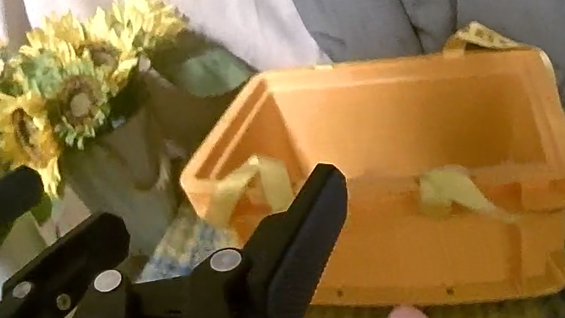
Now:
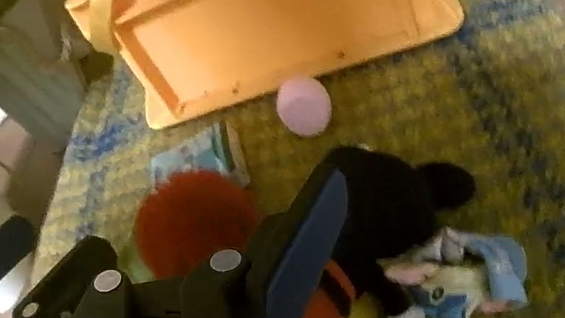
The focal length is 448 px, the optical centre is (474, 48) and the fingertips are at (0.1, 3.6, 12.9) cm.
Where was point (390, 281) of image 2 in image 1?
out of view
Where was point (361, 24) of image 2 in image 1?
[474, 270]
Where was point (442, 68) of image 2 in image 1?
out of view
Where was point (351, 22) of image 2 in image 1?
[465, 268]
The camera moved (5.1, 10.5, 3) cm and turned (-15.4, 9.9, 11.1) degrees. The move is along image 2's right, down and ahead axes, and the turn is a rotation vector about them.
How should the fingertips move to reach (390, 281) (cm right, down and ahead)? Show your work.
Match in image 1: out of view, so can't triangulate
Estimated depth: about 17.0 cm
Right of the camera: about -3.6 cm
Down from the camera: about 9.9 cm
From the fingertips = (right, down, depth) - fingertips = (-3.6, 9.9, 17.0) - (0.1, 3.6, 12.9) = (-3.7, 6.3, 4.1) cm
Would closing now pinch that exact spot? no
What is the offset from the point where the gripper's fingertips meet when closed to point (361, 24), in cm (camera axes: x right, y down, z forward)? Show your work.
Match in image 1: (474, 270)
Lens distortion: too large to triangulate
Estimated depth: about 32.7 cm
Right of the camera: about -8.5 cm
Down from the camera: about -1.8 cm
From the fingertips = (right, down, depth) - fingertips = (-8.5, -1.8, 32.7) - (0.1, 3.6, 12.9) = (-8.6, -5.4, 19.8) cm
Would closing now pinch that exact spot? no
